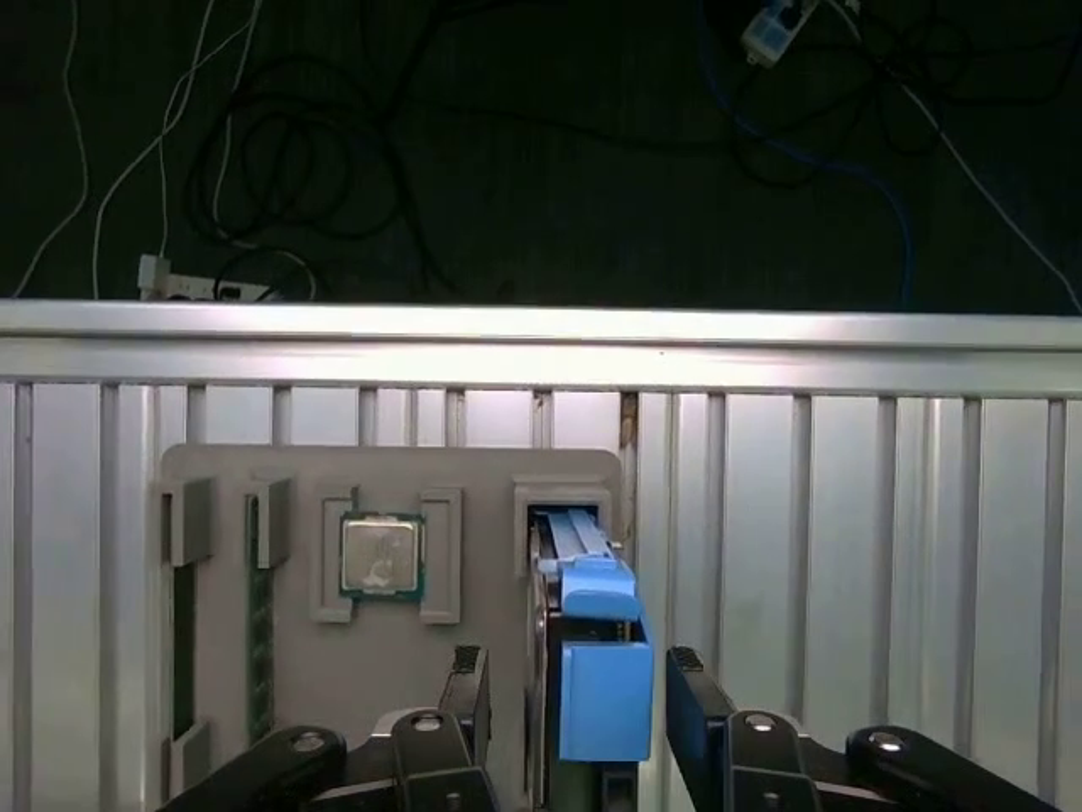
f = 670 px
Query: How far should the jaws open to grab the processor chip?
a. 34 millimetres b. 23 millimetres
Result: a.
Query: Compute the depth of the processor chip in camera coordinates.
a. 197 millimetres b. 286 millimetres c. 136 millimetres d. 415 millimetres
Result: b.
